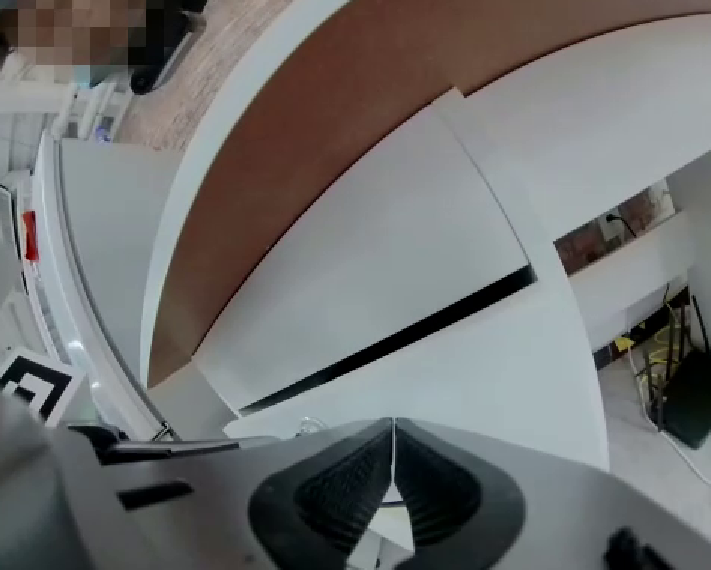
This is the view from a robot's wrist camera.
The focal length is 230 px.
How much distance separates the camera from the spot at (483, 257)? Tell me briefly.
Along the camera's viewing axis, the spot at (483, 257) is 0.087 m out.
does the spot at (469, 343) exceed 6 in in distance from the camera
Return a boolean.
false
